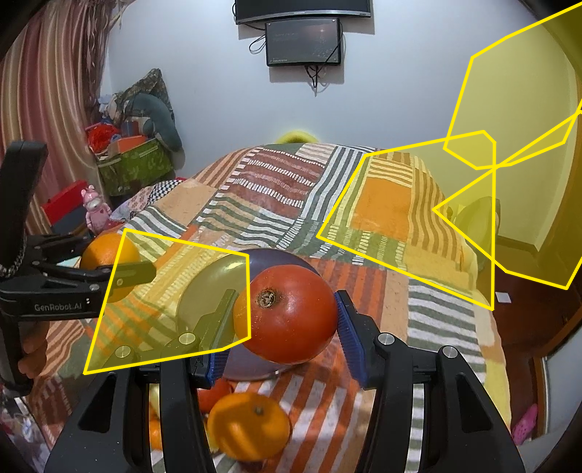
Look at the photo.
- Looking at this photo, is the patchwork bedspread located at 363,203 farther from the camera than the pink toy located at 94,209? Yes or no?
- No.
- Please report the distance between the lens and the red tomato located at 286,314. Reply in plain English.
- It's roughly 3.6 in from the lens.
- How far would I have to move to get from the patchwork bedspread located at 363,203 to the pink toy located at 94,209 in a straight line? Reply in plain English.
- 40.1 in
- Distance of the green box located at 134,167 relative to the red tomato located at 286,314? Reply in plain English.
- Estimated: 60.6 in.
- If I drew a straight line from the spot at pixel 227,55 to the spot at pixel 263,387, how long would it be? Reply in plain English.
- I'd say 59.5 in.
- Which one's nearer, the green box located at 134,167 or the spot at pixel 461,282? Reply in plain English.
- Closer: the spot at pixel 461,282
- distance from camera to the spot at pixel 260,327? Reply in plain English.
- About 3.6 in from the camera.
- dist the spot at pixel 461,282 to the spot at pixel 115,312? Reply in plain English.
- About 21.1 in apart.
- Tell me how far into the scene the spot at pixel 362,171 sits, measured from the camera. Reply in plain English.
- Depth: 20.2 in.
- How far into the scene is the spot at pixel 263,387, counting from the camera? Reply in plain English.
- The spot at pixel 263,387 sits about 7.5 in away.
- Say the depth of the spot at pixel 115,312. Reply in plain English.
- 10.3 in or so.
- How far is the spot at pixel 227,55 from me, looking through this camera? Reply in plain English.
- 38.2 in from the camera.
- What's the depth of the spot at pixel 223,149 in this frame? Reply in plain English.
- Roughly 55.0 in.
